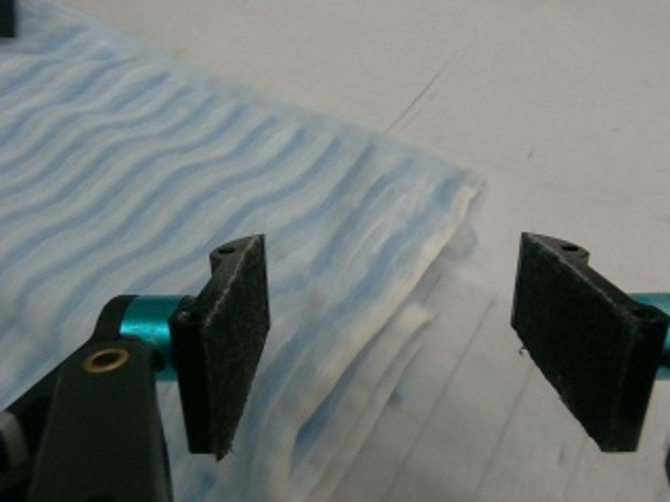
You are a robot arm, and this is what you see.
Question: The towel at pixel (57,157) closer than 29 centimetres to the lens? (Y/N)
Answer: Y.

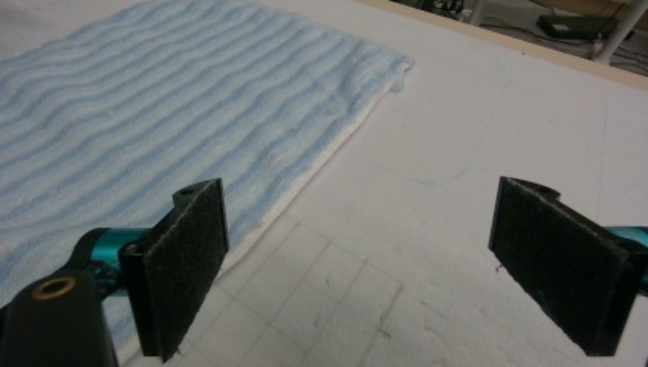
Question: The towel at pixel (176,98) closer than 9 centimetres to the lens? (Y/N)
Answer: N.

